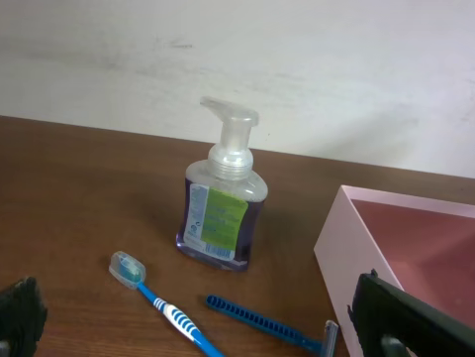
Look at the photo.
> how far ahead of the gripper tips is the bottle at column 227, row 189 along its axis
Approx. 186 millimetres
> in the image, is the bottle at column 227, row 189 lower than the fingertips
Nope
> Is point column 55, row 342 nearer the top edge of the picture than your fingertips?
Nope
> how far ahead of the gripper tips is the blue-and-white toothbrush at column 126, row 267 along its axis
Approx. 163 millimetres
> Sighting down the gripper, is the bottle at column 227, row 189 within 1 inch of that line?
Nope
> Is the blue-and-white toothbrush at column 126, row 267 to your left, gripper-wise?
Yep
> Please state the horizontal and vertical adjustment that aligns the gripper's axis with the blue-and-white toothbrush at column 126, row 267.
70 millimetres left, 134 millimetres down
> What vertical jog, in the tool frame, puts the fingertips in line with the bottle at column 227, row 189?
64 millimetres down
